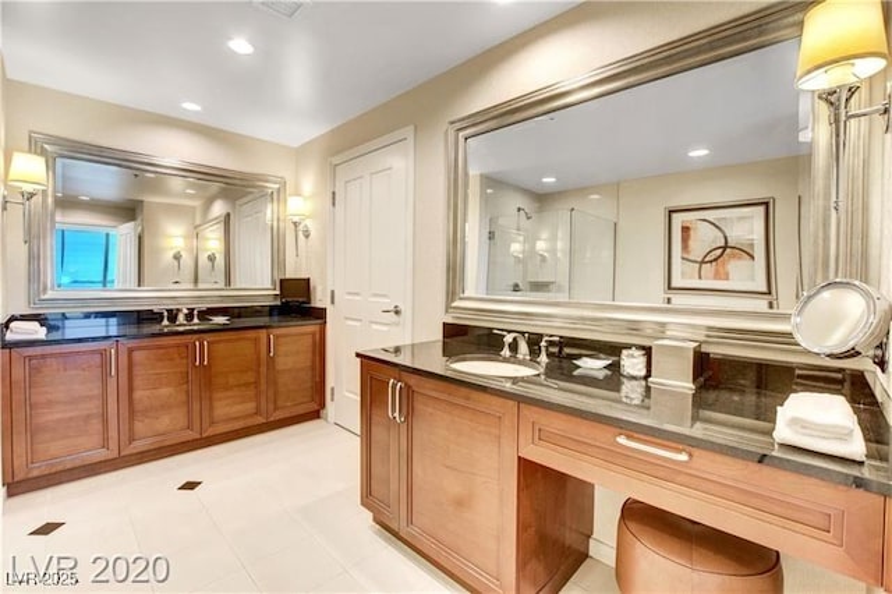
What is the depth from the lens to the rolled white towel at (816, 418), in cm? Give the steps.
Opposite edges: (785, 413), (857, 419)
Physical span across the view ≈ 16.0 cm
Span in pixels = √((857 - 785)² + (419 - 413)²) = 72 px
Focal length ≈ 420 px
Depth = focal length × physical span / span in pixels = 420 × 16.0 / 72 = 93.3 cm
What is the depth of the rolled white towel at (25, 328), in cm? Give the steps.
Opposite edges: (8, 326), (46, 328)
Physical span across the view ≈ 21.8 cm
Span in pixels = √((46 - 8)² + (328 - 326)²) = 38 px
Depth = focal length × physical span / span in pixels = 420 × 21.8 / 38 = 240.9 cm
